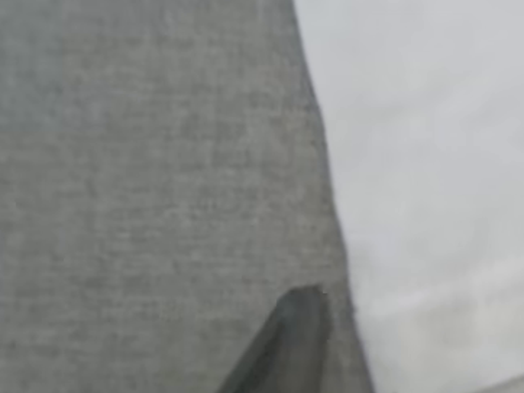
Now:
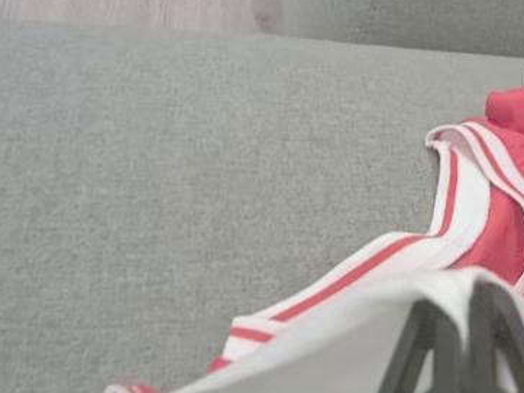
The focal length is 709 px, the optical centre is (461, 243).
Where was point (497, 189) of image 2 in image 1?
out of view
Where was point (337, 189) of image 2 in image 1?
out of view
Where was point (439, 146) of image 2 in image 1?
out of view
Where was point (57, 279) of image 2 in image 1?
out of view
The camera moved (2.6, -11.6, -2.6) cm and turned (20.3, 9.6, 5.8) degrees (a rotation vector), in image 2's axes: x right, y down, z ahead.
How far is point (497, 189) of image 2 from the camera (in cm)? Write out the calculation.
In image 1: out of view, so can't triangulate
Depth by eye ≈ 28.6 cm
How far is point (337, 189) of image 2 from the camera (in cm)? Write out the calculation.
In image 1: out of view, so can't triangulate
Depth by eye ≈ 27.9 cm
